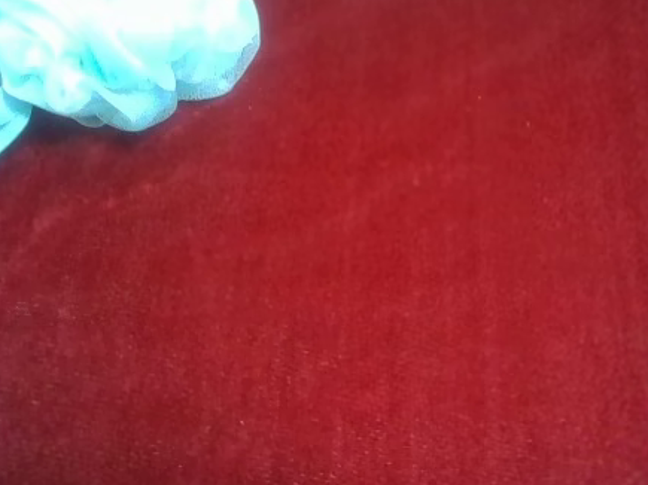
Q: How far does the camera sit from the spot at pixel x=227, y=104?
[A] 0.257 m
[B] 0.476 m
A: [B] 0.476 m
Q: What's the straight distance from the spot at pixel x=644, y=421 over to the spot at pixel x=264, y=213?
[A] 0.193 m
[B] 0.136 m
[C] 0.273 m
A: [A] 0.193 m
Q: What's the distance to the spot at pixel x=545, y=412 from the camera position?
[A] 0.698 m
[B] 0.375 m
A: [B] 0.375 m
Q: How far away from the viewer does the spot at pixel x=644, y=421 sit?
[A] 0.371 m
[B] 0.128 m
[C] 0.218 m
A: [A] 0.371 m
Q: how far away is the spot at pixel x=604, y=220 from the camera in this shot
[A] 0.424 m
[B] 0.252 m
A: [A] 0.424 m
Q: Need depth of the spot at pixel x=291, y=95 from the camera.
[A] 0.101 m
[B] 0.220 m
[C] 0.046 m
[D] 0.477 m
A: [D] 0.477 m
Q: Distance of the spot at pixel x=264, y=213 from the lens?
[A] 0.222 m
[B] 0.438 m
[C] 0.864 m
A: [B] 0.438 m
